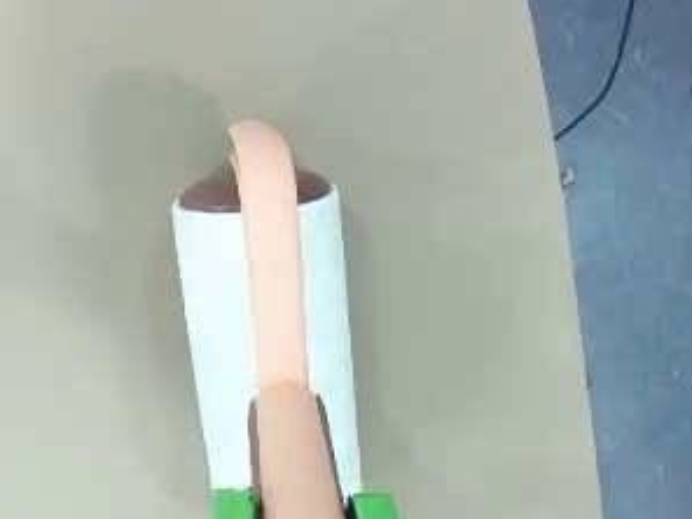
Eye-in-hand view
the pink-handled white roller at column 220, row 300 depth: 20.0 centimeters
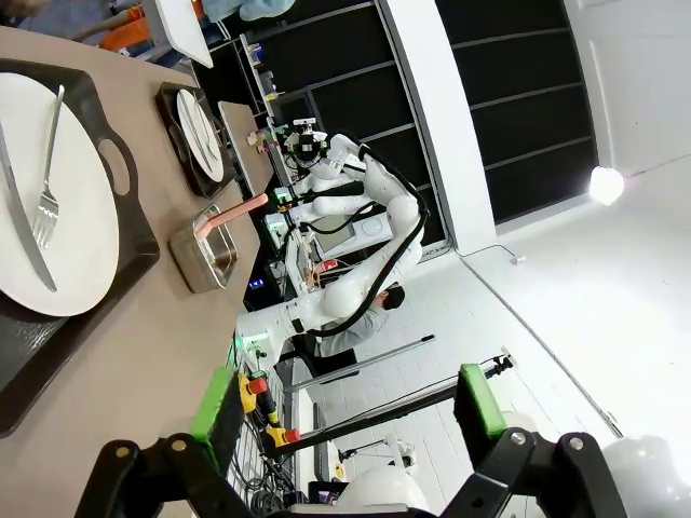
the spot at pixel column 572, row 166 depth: 527.1 centimeters
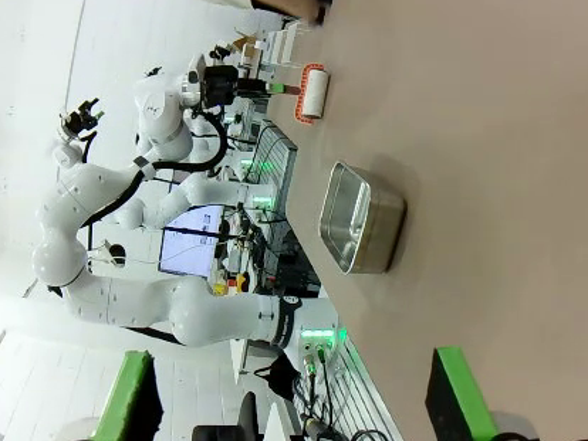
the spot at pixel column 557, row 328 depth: 35.7 centimeters
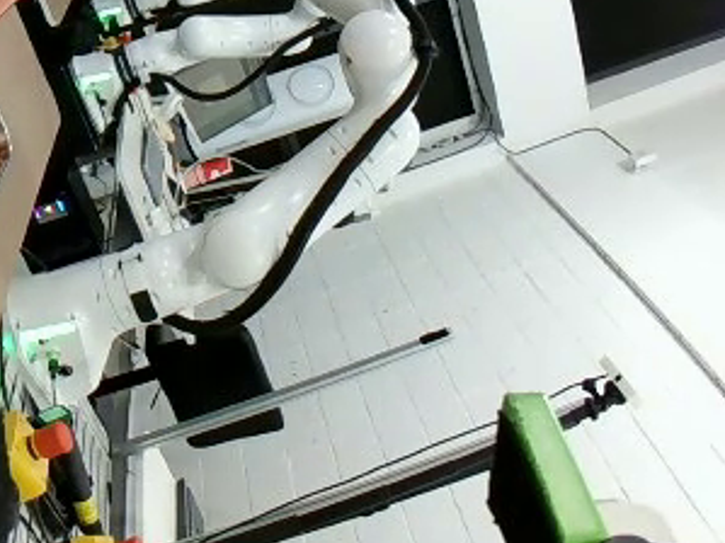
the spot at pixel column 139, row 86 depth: 231.4 centimeters
